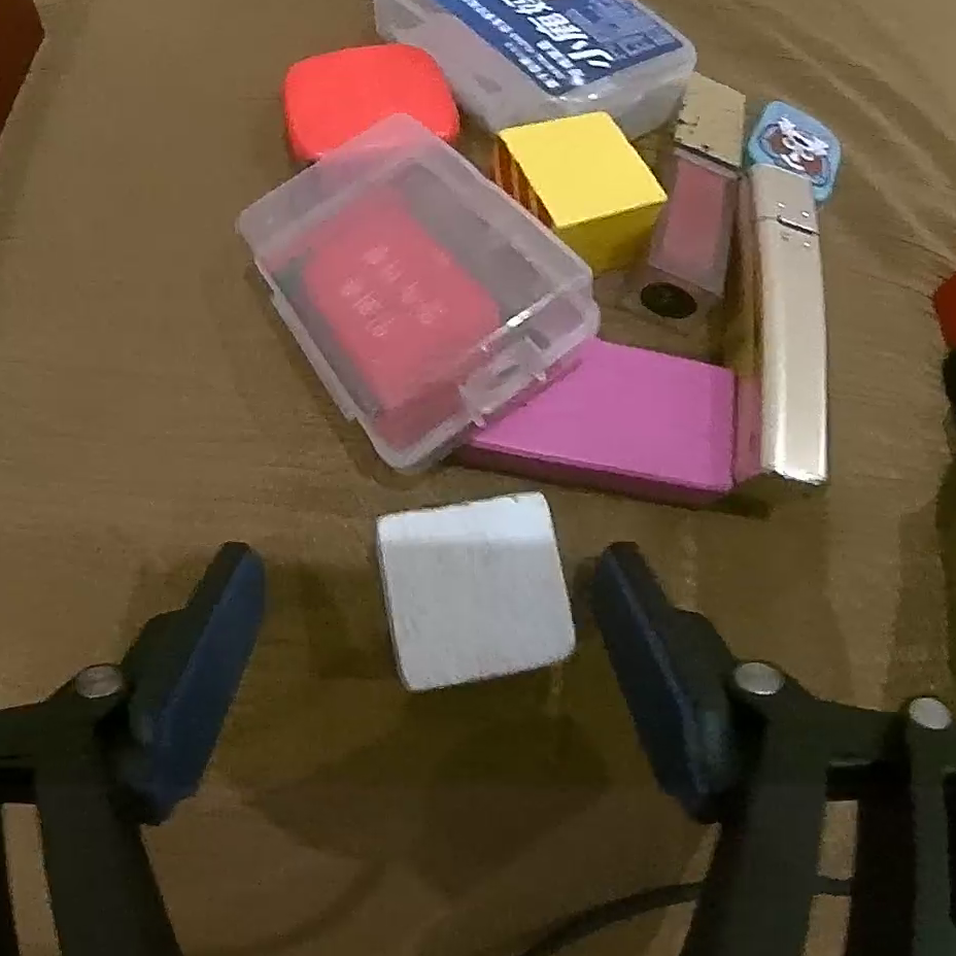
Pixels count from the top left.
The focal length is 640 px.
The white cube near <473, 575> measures one inch across.
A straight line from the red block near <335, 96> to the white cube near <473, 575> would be five inches long.
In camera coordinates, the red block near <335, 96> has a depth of six inches.
